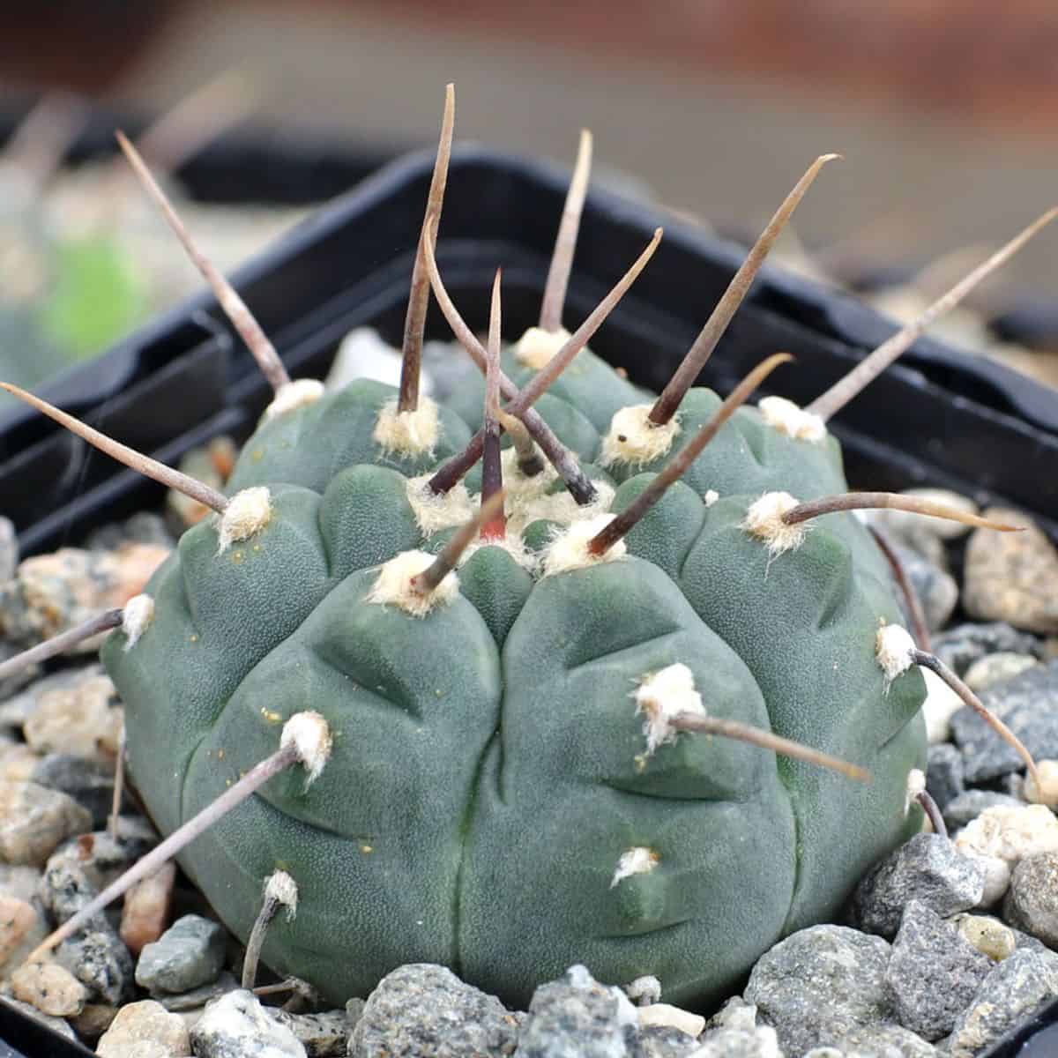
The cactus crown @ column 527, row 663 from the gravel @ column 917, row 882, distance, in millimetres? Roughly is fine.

~34 mm

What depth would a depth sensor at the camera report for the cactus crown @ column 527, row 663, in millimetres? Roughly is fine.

~163 mm

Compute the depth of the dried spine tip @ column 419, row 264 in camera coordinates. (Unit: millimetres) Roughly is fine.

~168 mm

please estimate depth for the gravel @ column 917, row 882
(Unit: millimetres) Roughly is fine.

~176 mm

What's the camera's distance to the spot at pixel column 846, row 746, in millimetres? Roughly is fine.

~171 mm

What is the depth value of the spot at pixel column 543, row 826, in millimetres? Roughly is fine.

~163 mm

